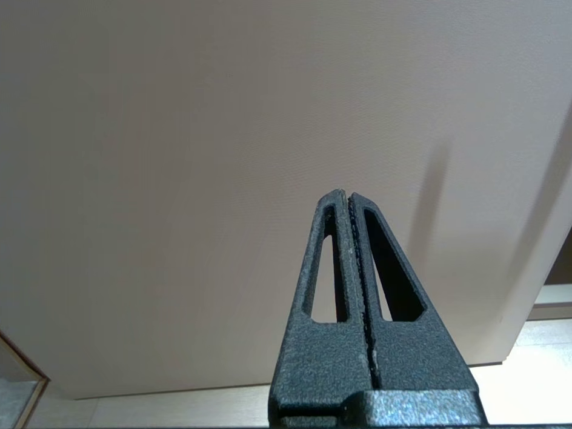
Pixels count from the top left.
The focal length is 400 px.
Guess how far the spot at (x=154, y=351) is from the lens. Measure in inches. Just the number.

28.7

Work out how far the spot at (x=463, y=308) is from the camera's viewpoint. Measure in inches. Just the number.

26.3

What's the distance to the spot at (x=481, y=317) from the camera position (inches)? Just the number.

27.1

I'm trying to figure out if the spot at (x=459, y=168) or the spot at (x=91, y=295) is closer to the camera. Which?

spot at (x=459, y=168)

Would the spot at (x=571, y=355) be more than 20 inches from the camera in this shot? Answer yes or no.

yes

